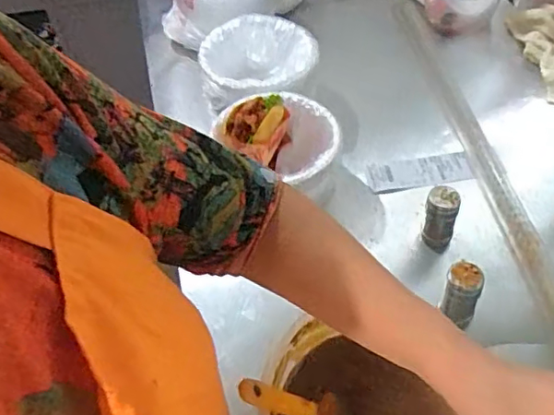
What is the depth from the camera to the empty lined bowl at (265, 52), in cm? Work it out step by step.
Edges: (198, 52), (319, 52)
Actual size across the view ≈ 19.2 cm
Size in the image = 319 − 198 = 121 px
Focal length ≈ 570 px
Depth = focal length × actual size / size in the image = 570 × 19.2 / 121 = 90.4 cm
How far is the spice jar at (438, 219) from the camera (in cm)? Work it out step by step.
Edges: (447, 185), (431, 250)
Actual size across the view ≈ 8.5 cm
Size in the image = √((447 − 431)² + (250 − 185)²) = 67 px
Depth = focal length × actual size / size in the image = 570 × 8.5 / 67 = 72.3 cm
